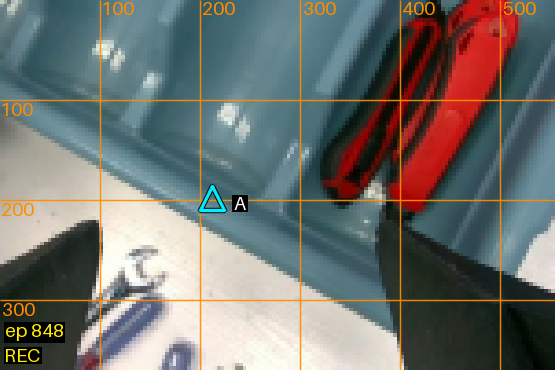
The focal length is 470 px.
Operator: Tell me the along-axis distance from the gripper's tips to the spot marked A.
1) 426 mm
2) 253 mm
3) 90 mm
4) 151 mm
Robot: 3
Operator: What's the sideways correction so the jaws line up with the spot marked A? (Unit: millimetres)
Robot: Left: 15 mm
